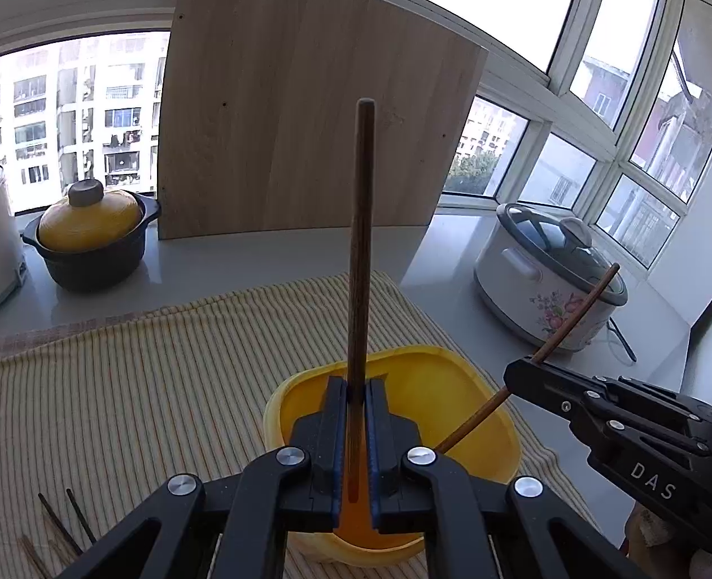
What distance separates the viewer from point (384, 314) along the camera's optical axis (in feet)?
1.524

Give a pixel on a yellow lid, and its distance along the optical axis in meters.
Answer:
(90, 237), 0.307 meters

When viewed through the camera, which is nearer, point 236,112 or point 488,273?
point 236,112

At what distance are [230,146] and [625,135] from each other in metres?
1.665

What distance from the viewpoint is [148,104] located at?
414mm

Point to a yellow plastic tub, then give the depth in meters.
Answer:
(471,395), 0.223 meters

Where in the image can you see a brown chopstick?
(361, 237)

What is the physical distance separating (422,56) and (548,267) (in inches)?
15.70

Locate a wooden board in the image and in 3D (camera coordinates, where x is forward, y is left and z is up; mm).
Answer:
[307,130], at (484, 72, 241)

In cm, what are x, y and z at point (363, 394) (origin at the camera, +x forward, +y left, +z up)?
(11.6, -0.3, -3.6)

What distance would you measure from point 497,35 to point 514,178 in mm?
460

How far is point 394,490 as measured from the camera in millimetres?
70

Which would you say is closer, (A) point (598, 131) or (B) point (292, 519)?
(B) point (292, 519)

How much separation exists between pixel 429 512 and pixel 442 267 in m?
0.594

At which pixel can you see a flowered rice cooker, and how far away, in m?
[550,277], 0.428 m

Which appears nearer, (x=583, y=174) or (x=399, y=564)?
(x=399, y=564)

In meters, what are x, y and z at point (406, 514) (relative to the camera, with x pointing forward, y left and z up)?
(0.064, -0.011, -0.049)

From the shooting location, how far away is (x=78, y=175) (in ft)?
1.355

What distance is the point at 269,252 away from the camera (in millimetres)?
516

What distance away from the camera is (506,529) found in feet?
0.197

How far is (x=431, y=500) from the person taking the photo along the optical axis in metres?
0.066

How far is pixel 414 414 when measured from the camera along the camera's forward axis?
0.837ft
